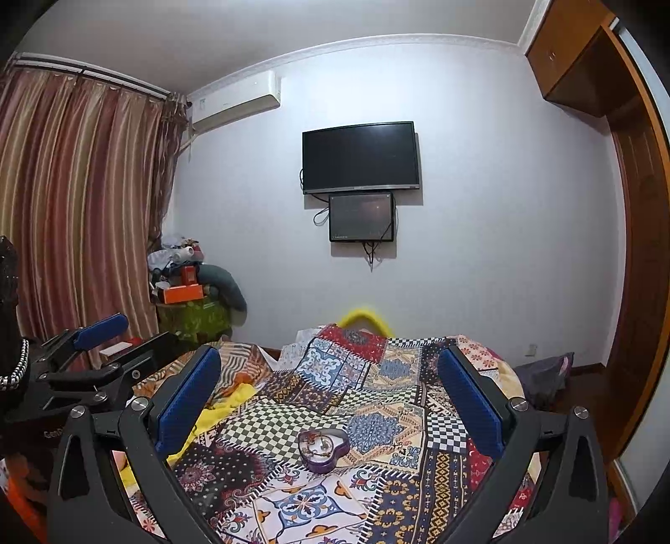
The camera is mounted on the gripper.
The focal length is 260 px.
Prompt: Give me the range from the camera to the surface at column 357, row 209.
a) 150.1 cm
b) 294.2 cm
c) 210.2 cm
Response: a)

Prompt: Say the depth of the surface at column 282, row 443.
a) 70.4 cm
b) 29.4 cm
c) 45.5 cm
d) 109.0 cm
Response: c)

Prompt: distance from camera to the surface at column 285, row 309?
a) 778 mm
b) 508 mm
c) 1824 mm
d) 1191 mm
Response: c)

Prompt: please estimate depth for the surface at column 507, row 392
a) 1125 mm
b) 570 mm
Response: b)

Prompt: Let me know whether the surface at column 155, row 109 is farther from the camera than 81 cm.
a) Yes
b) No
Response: a)

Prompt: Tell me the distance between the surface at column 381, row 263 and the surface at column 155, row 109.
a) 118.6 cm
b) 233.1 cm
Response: b)

